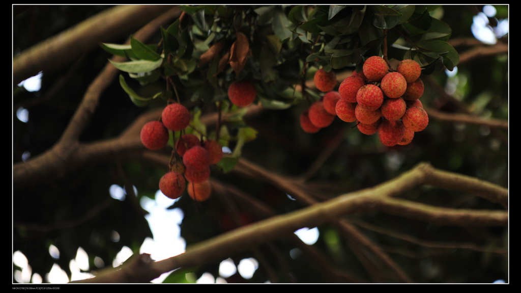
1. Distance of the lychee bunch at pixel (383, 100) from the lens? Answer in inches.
33.4
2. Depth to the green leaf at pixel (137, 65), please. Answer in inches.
39.5
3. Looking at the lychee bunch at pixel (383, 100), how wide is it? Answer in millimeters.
105
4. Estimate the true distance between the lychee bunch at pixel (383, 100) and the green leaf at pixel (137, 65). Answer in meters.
0.350
